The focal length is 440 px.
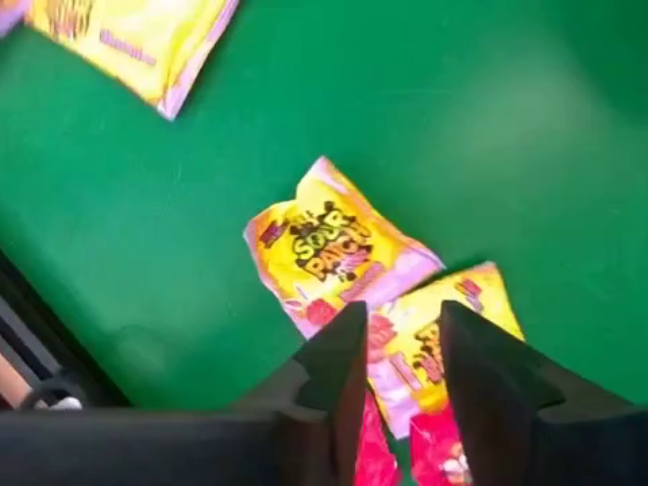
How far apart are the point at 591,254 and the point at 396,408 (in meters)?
0.127

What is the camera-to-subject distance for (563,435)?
50 millimetres

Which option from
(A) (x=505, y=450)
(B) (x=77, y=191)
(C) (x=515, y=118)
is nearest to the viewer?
(A) (x=505, y=450)

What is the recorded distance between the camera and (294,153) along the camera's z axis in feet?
0.682

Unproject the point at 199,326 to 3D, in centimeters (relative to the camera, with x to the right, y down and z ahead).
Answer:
(-6.2, 4.2, 22.8)

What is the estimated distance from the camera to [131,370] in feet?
0.770

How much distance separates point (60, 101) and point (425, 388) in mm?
220

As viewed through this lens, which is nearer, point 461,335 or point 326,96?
point 461,335

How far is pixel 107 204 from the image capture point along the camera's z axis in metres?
0.219

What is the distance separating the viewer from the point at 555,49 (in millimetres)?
190

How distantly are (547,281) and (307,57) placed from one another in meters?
0.159

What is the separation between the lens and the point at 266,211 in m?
0.196

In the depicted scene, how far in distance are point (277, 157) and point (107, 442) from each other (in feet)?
0.594

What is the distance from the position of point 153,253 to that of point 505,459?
0.635 feet

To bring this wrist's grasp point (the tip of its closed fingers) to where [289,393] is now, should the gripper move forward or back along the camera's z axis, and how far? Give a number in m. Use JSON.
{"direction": "back", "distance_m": 0.046}

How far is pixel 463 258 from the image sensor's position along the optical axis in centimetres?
21.2

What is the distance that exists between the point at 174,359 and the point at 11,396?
0.262 feet

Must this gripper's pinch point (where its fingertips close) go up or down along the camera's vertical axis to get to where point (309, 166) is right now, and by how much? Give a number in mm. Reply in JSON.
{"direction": "up", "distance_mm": 56}

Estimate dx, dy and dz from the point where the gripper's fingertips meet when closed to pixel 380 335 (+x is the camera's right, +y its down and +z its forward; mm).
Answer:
(6, 25, 104)

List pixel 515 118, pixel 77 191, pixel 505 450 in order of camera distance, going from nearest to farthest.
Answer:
pixel 505 450, pixel 515 118, pixel 77 191

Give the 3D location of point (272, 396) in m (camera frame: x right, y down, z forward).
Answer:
(-0.007, 0.021, 0.061)

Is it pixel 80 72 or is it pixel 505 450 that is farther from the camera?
pixel 80 72

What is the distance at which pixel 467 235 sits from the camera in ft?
0.687

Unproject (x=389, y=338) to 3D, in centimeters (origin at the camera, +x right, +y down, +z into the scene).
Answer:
(3.2, 4.7, 21.1)

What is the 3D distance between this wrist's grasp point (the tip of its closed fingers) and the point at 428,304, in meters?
0.105

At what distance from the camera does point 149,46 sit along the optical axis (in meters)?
0.195

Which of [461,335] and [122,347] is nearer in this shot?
[461,335]
